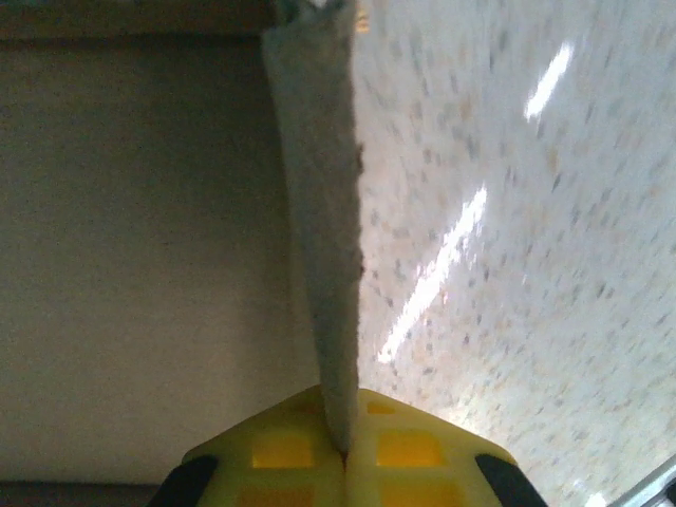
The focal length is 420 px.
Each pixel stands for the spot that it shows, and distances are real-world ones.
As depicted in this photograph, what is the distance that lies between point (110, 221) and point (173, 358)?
57 millimetres

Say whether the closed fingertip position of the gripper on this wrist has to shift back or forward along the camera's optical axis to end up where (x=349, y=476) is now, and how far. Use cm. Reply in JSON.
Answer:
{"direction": "back", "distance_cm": 3.4}

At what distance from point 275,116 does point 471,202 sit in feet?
0.211

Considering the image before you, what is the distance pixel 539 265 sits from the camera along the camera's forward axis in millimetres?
142

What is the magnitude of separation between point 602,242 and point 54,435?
0.228m

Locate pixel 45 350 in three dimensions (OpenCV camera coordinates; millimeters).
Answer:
(-107, 34, 150)

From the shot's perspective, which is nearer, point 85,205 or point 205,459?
point 205,459

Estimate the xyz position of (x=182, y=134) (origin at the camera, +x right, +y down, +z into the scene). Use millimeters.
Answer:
(-43, -34, 113)

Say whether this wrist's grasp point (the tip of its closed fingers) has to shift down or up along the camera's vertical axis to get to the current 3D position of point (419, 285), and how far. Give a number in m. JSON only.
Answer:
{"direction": "up", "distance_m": 0.025}

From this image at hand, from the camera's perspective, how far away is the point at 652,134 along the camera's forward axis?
0.395 ft

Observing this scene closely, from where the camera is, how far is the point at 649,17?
0.343 ft

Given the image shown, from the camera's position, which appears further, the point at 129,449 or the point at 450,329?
the point at 129,449

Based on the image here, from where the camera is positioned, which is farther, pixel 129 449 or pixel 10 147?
pixel 129 449

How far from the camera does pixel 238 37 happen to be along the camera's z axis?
0.101 meters

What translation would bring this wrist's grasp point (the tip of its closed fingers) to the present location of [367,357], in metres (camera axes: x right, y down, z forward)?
(0.009, 0.004, 0.067)

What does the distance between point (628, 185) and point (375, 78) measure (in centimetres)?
8.7

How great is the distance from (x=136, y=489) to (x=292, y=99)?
193 mm

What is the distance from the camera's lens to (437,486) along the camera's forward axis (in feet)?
0.192

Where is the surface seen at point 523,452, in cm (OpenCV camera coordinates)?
(8.9, 9.4, 19.8)

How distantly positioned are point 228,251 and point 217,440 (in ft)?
0.237

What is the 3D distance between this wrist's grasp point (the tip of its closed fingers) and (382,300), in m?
0.059

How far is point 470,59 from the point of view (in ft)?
0.353

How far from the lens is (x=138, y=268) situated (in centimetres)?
13.3

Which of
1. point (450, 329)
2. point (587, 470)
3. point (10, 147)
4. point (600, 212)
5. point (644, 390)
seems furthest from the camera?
point (587, 470)

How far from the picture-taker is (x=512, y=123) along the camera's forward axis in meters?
0.117

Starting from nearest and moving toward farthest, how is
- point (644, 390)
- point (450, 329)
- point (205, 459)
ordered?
point (205, 459) → point (450, 329) → point (644, 390)

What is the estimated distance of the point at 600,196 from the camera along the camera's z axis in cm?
13.0
